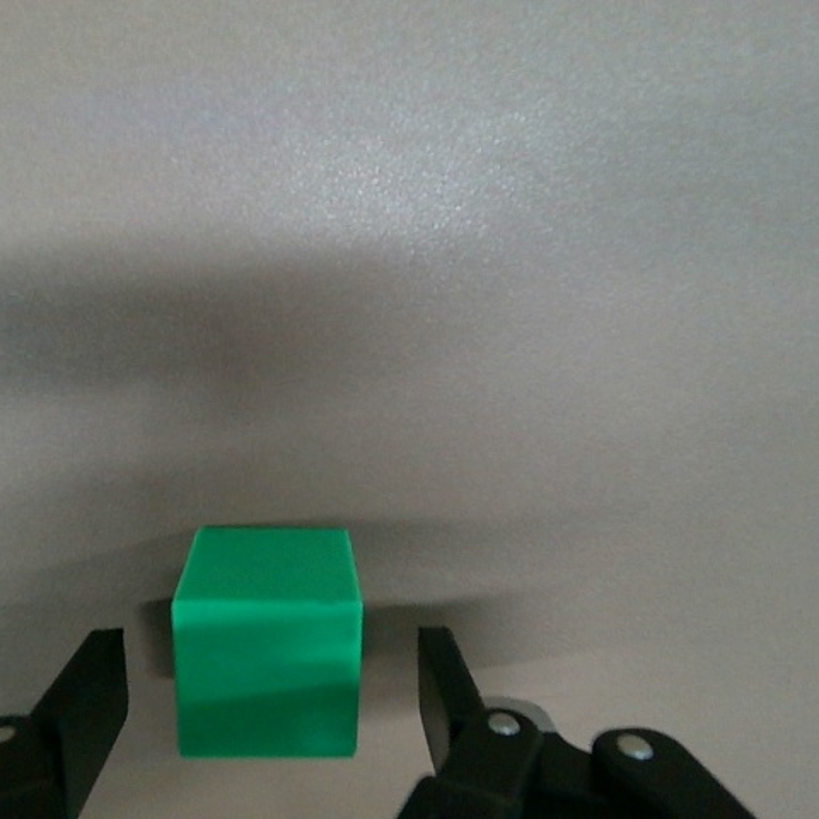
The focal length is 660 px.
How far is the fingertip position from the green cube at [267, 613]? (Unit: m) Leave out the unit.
0.05
